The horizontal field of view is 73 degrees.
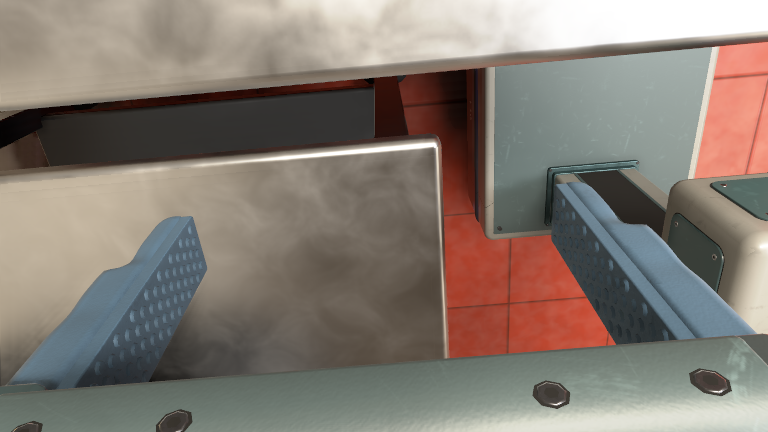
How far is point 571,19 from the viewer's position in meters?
0.306

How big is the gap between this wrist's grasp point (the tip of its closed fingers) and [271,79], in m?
0.191

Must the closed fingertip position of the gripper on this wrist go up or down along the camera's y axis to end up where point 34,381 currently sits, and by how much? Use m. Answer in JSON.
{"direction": "down", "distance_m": 0.028}

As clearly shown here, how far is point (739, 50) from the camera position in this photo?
46.98 inches

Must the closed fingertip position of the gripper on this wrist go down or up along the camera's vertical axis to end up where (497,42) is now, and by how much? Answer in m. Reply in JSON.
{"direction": "up", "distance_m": 0.108}

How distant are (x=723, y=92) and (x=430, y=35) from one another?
1226 millimetres

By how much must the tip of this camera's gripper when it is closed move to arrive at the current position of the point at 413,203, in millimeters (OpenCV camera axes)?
(34, -17, 392)

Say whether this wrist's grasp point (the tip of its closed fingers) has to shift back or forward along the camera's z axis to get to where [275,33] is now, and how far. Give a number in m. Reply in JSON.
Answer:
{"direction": "forward", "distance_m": 0.143}

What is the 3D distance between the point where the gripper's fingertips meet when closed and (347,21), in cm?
18.4

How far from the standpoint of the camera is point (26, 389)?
0.092 metres

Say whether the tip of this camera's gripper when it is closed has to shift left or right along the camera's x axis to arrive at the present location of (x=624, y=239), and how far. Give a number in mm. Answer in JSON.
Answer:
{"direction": "right", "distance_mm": 60}

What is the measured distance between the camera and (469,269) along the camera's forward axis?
1442 mm

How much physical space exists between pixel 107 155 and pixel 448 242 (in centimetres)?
83.7

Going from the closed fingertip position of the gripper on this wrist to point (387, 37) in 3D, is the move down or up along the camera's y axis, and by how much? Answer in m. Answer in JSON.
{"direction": "up", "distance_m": 0.110}

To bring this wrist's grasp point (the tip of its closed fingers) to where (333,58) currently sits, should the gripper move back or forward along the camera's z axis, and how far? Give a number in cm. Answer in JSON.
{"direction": "forward", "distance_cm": 15.0}

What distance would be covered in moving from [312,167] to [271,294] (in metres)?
0.167

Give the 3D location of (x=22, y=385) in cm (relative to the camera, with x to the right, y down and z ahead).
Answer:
(-6.4, 3.0, 9.3)

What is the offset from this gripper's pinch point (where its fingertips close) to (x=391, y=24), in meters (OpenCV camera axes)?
(0.007, -0.116, 0.142)

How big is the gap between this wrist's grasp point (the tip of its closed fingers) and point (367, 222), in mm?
401

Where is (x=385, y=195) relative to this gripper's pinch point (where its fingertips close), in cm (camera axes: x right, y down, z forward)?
(0.4, -2.5, 38.7)
